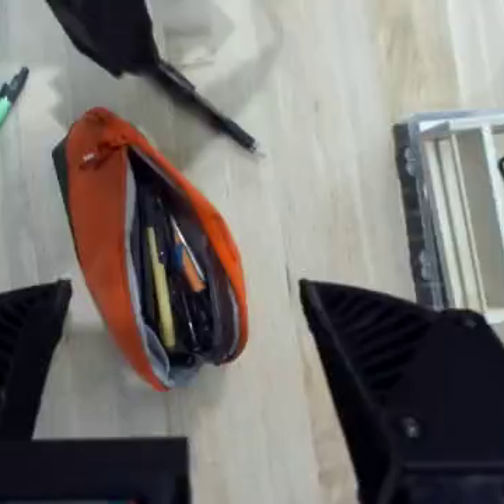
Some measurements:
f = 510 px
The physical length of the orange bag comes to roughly 219 mm.
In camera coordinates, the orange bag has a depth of 377 mm.
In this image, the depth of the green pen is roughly 434 mm.
